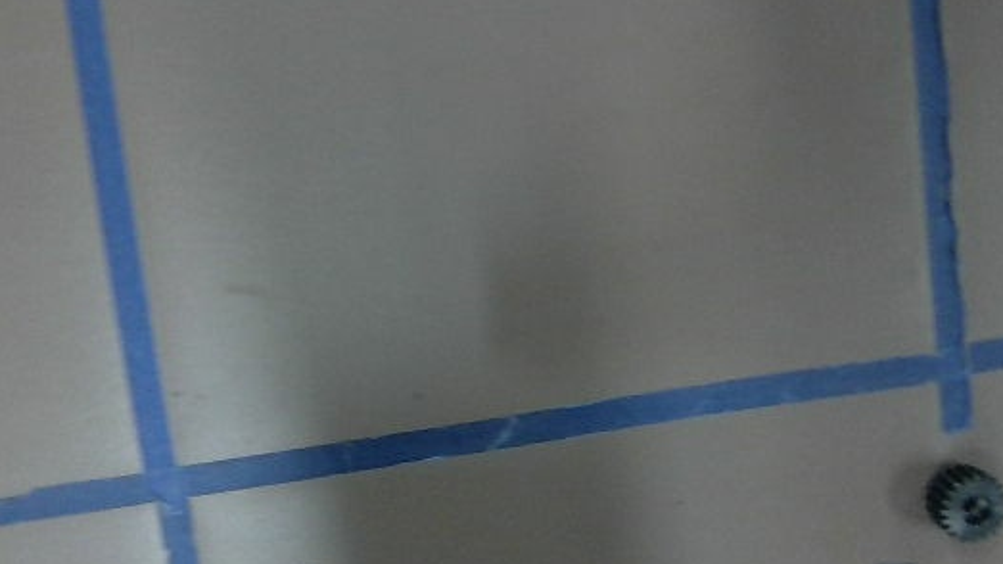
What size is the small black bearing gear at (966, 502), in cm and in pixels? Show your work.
True span ≈ 2.5 cm
Opposite edges: (936, 472), (995, 531)
Apparent span = sqrt((995 - 936)^2 + (531 - 472)^2) = 83 px
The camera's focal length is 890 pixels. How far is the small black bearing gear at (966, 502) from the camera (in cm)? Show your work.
Distance from the camera = focal length * true span / apparent span = 890 * 2.5 / 83 = 26.8 cm
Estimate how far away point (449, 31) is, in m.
0.26
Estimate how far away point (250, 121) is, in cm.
26.2
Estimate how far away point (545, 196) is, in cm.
26.6
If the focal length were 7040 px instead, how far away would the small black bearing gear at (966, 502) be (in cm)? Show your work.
Distance from the camera = focal length * true span / apparent span = 7040 * 2.5 / 83 = 212.0 cm
